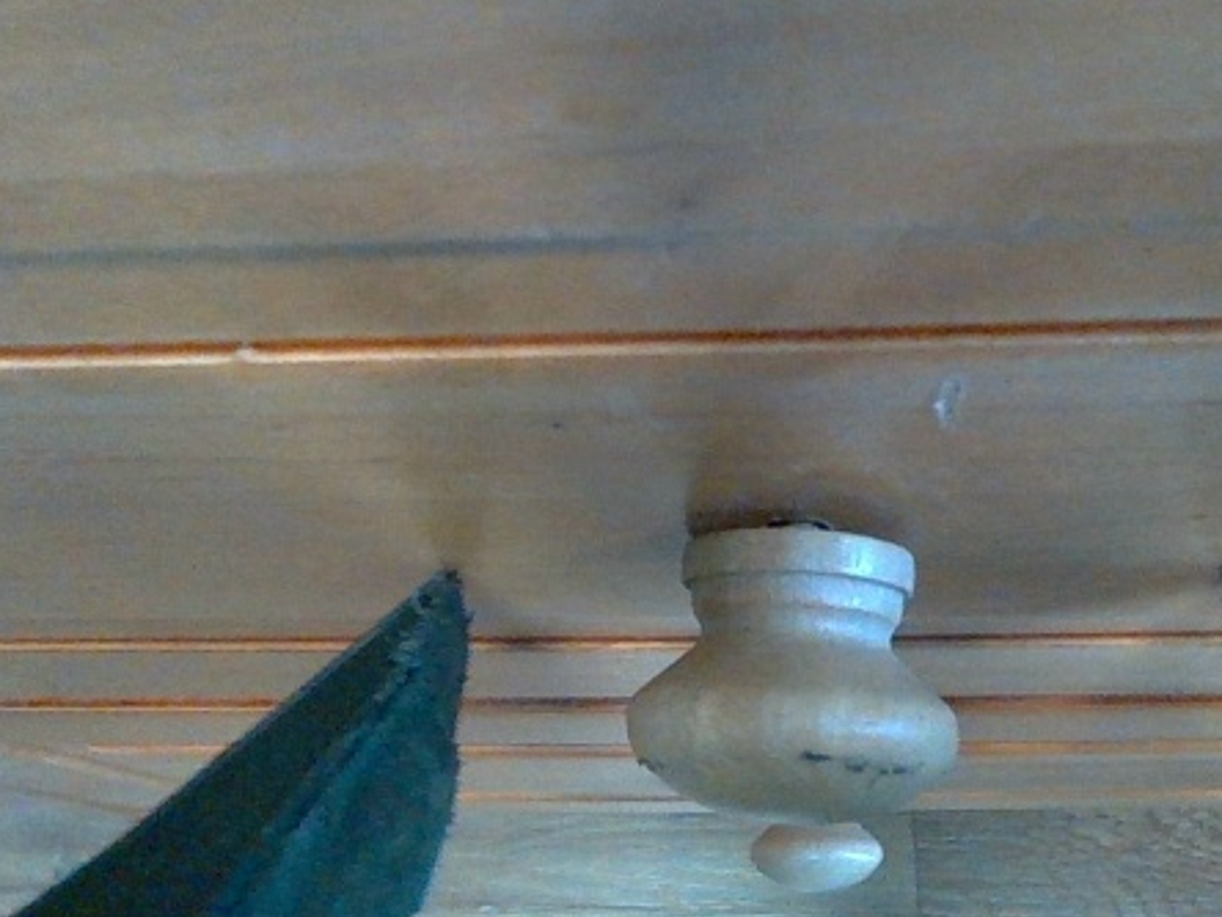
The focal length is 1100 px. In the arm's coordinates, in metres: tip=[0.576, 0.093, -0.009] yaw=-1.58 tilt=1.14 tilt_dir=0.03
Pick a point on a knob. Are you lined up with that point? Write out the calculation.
Knob: pixel (796, 700)
Spot straight below the gripper: (828, 592)
Offset right in the image ≈ -0.002 m
Offset up in the image ≈ -0.015 m
Image right, in the arm's axes = (cos(yaw), sin(yaw)) = (cos(-1.58), sin(-1.58)) = (-0.009, -1.000)
Image up, in the arm's axes = (-sin(yaw), cos(yaw)) = (1.000, -0.009)
Move = offset right × image right + offset up × image up = -0.002 × (-0.009, -1.000) + (-0.015) × (1.000, -0.009) = (-0.015, 0.002) m
Target = tip + move = (0.576, 0.093) + (-0.015, 0.002) = (0.561, 0.095) m
Length of the move = √((-0.015)² + 0.002²) = 0.015 m
Lined up (within 0.02 m)? 0.015 < 0.02, so yes
